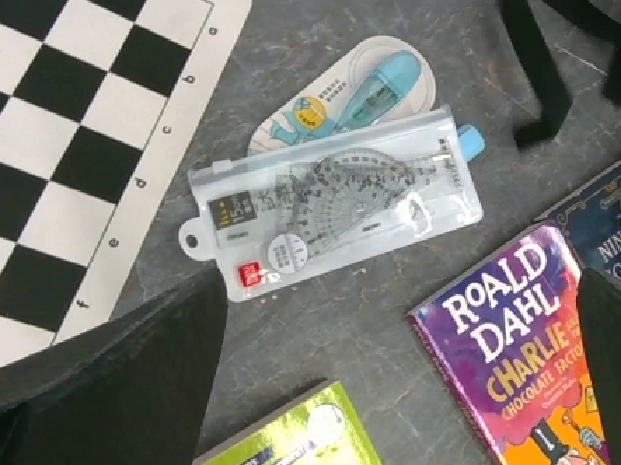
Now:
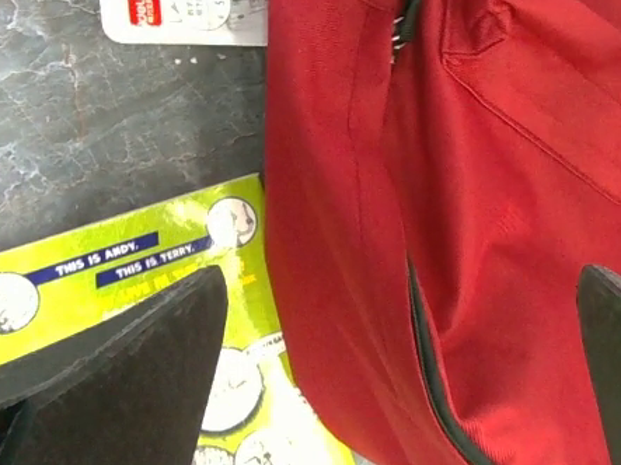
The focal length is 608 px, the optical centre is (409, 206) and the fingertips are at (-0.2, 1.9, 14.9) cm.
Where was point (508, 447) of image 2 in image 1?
out of view
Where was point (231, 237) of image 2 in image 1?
[328, 437]
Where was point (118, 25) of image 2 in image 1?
[236, 291]
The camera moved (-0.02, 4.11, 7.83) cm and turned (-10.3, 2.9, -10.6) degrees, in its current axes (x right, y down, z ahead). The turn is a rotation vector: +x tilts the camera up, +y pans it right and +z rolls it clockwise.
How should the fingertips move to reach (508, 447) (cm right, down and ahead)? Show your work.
In image 1: out of view, so can't triangulate
Depth ~ 22.3 cm
Right of the camera = (x - centre x) * depth / focal length = (508 - 409) * 22.3 / 608 = 3.6 cm
Down from the camera = (y - centre y) * depth / focal length = (447 - 206) * 22.3 / 608 = 8.8 cm
From the fingertips = (right, down, depth) - fingertips = (3.6, 8.8, 22.3) - (-0.2, 1.9, 14.9) = (3.8, 6.9, 7.4) cm
If I closed now, would that point be between the fingertips? no
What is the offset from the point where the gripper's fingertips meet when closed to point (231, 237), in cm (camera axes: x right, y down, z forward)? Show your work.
In image 1: (328, 437)
Lens distortion: small
Corrected for the turn = (328, 437) rotated by (10.3, -2.9, 10.6) degrees = (271, 300)
Shift in y = 300 - 237 = 63 px
Pixels from centre = 300 - 206 = 94 px
Depth = (focal length * move down - pixels from centre * move ahead) / shift = (608 * 4.11 - 94 * 7.83) / 63 = (2498.88 - 736.02) / 63 = 1762.86 / 63 = 28.0 cm
Right of the camera = (x - centre x) * depth / focal length = (231 - 409) * 28.0 / 608 = -8.2 cm
Down from the camera = (y - centre y) * depth / focal length = (237 - 206) * 28.0 / 608 = 1.4 cm
From the fingertips = (right, down, depth) - fingertips = (-8.2, 1.4, 28.0) - (-0.2, 1.9, 14.9) = (-8.0, -0.5, 13.1) cm
If I closed now, would that point be between the fingertips? no
